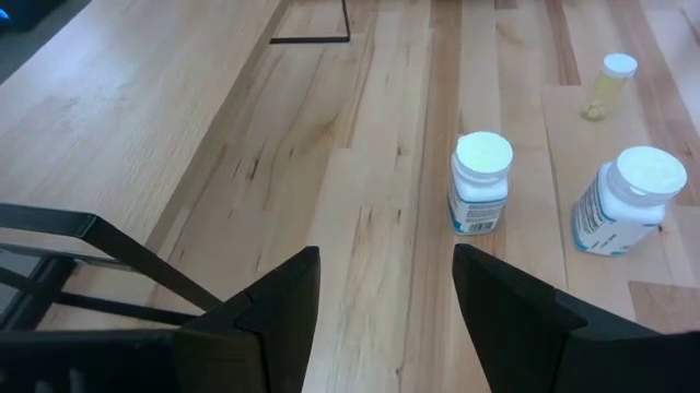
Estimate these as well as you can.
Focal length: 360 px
Query: Which of the black frame rail @ (71, 224) or the small yellowish vial @ (618, 70) would a right-to-left scan of the image pass over first?
A: the black frame rail
B: the small yellowish vial
Result: B: the small yellowish vial
Query: After rotating the image 180 degrees, does the black frame rail @ (71, 224) appear to the left of the small yellowish vial @ (618, 70)?
A: yes
B: no
Result: B: no
